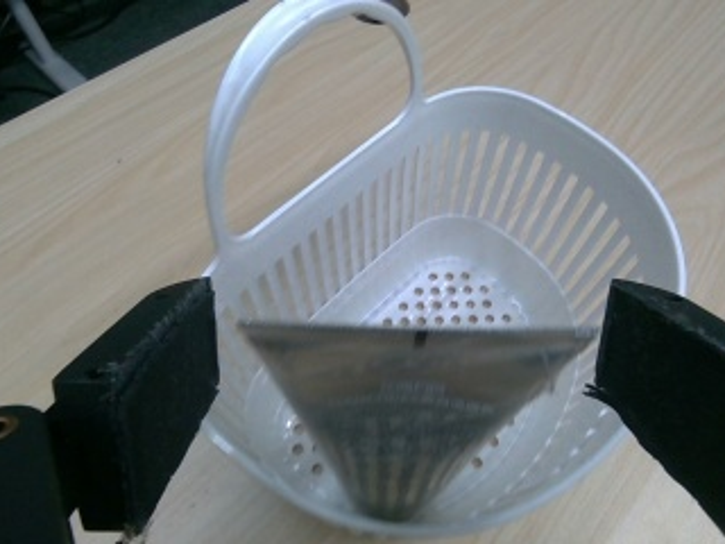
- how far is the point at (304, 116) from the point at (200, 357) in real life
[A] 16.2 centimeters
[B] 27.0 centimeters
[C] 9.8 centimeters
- B
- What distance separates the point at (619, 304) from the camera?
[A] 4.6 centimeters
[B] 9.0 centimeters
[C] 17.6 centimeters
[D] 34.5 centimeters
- B
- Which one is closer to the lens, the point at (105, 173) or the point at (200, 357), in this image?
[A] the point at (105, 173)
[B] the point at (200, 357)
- B
